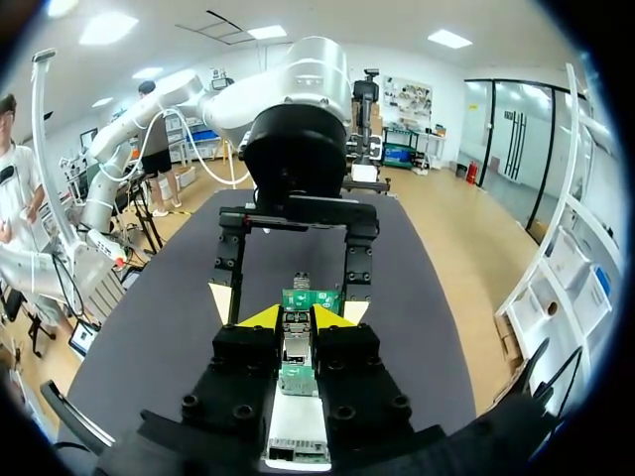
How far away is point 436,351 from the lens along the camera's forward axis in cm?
24.2

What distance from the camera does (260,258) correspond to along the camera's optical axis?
452 mm

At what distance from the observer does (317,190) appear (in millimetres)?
157

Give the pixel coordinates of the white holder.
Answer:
(296, 436)

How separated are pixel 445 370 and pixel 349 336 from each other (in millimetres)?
288

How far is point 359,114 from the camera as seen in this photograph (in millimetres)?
1775

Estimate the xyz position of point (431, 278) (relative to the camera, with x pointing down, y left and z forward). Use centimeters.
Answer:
(9.9, -26.6, 37.6)

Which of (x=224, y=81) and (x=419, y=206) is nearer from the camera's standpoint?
(x=419, y=206)

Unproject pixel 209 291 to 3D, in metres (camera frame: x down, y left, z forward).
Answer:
(0.116, 0.184, 0.367)

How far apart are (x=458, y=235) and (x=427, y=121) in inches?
110.00

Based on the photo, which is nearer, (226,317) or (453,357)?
(226,317)

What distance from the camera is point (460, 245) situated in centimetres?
158.2

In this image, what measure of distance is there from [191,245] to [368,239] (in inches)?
18.72

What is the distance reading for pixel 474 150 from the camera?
2917 mm

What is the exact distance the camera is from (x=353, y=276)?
0.15 metres

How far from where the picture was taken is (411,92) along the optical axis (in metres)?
2.93

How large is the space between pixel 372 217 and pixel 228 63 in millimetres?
4549
